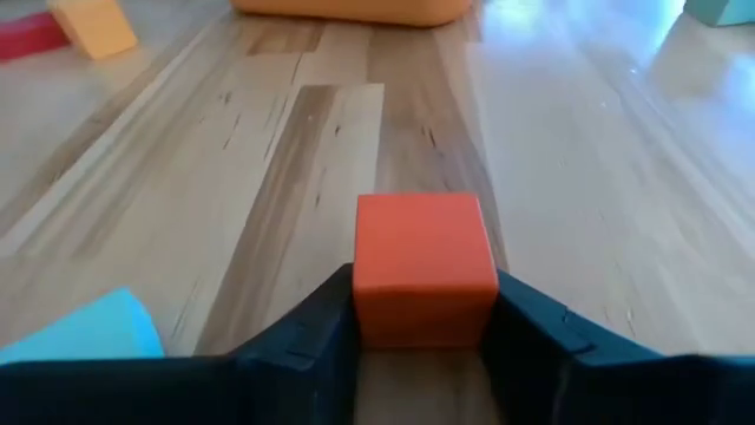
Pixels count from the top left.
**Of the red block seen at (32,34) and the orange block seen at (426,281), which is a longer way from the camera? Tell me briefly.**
The red block, I'd say.

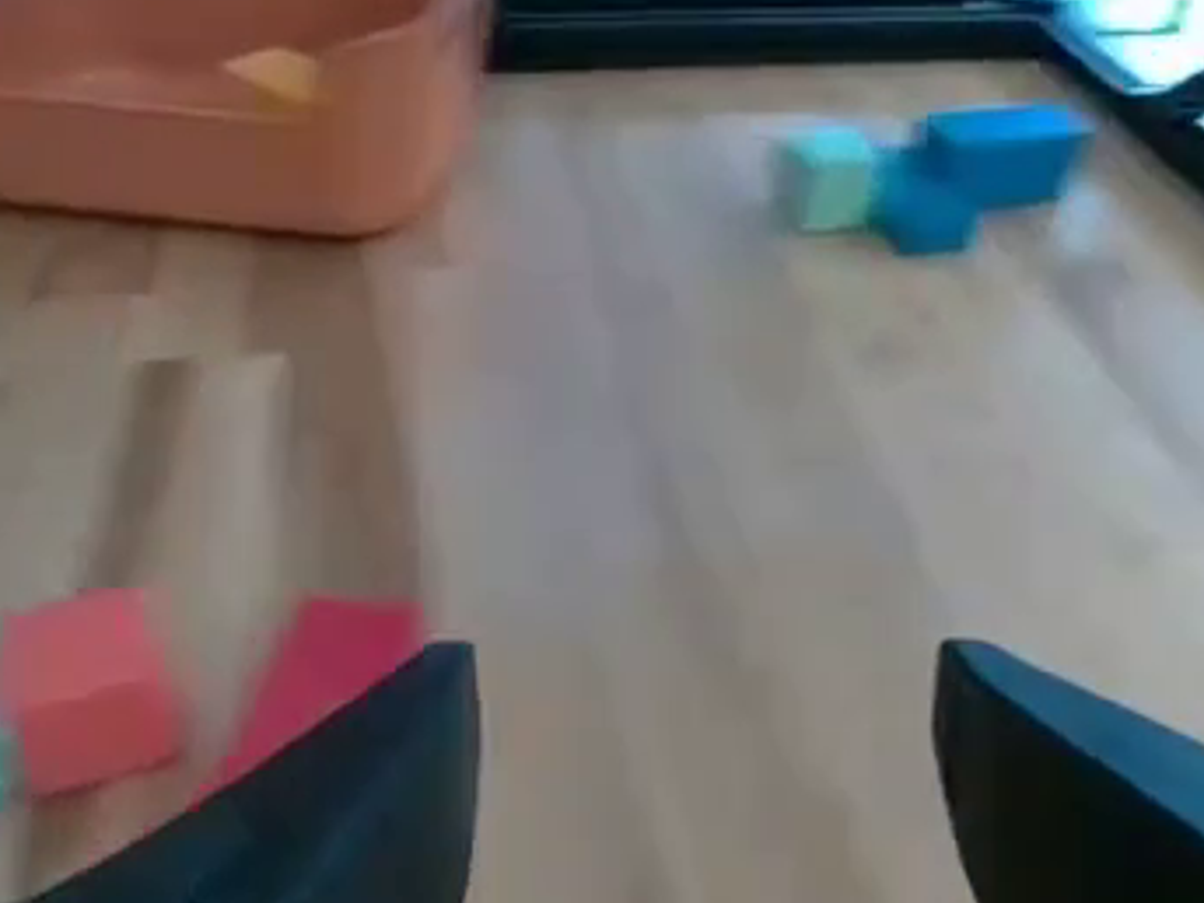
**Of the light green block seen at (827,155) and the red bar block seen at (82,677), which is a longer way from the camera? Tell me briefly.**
The light green block, I'd say.

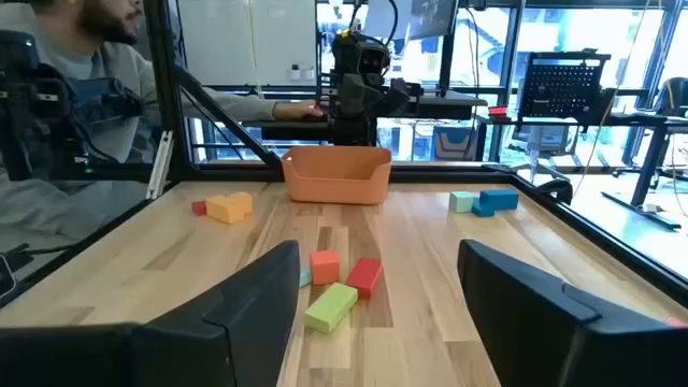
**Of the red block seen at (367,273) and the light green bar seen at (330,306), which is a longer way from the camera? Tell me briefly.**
The red block, I'd say.

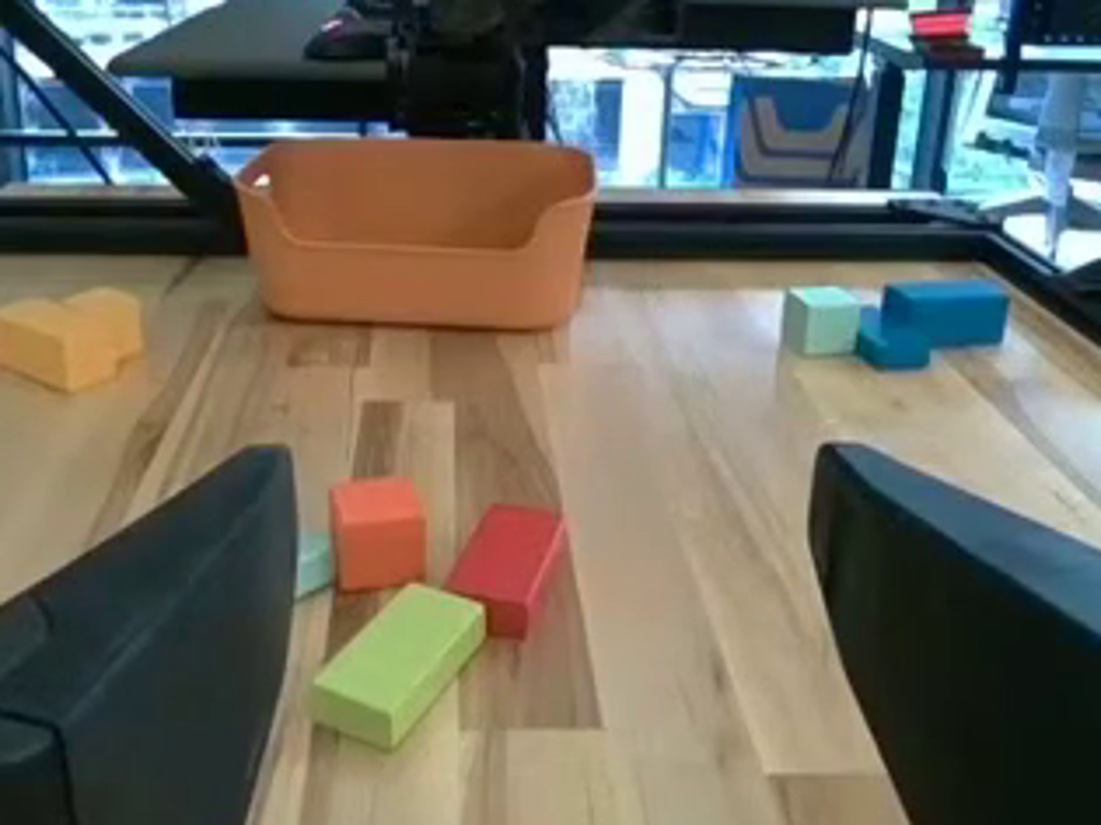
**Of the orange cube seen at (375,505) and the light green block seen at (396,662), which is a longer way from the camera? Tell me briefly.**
The orange cube, I'd say.

